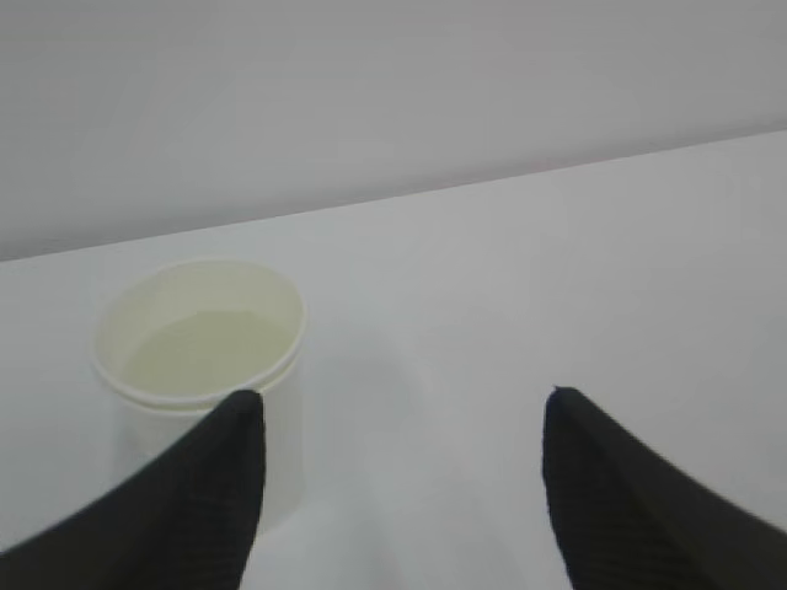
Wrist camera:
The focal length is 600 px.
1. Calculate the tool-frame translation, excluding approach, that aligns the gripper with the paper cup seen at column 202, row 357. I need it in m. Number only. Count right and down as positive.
-0.071, 0.033
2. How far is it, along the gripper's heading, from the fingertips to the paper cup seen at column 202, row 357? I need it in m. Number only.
0.091
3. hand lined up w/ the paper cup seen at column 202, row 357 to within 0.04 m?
no
